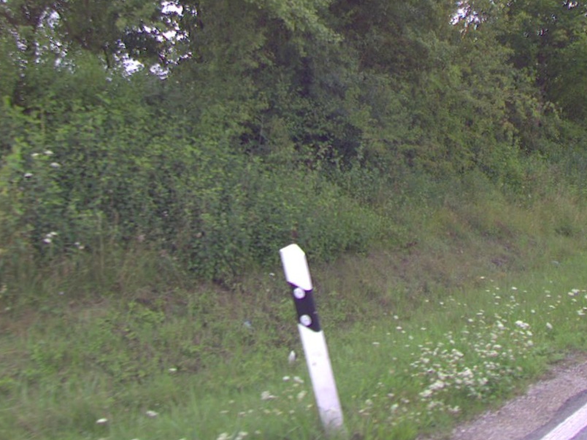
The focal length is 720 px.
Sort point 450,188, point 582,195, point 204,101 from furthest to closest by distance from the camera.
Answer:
point 582,195
point 450,188
point 204,101

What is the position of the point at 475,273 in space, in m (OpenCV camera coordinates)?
(2.74, 0.77, 11.10)

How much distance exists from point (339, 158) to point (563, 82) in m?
15.3

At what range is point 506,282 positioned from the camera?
10344mm

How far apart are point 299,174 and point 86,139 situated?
352cm

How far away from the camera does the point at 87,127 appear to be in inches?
327

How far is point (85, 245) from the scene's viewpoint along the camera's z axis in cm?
687

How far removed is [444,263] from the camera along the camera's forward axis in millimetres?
11117

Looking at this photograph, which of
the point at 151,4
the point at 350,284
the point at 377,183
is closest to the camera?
the point at 151,4

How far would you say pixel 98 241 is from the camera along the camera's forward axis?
6.95m

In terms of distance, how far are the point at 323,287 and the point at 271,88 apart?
4792 mm

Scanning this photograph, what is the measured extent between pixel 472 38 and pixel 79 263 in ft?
44.1

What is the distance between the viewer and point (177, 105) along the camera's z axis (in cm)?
1063

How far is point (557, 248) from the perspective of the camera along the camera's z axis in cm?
1392

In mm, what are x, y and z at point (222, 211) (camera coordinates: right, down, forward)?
(-796, -87, 8050)

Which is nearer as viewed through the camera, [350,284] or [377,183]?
[350,284]

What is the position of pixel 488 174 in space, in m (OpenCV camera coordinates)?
(4.24, -0.97, 15.96)

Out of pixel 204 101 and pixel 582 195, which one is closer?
pixel 204 101

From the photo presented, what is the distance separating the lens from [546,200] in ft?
55.9

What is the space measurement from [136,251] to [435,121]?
10.1 metres

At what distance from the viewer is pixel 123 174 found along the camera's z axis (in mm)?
7895

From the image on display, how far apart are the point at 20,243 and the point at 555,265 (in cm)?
958
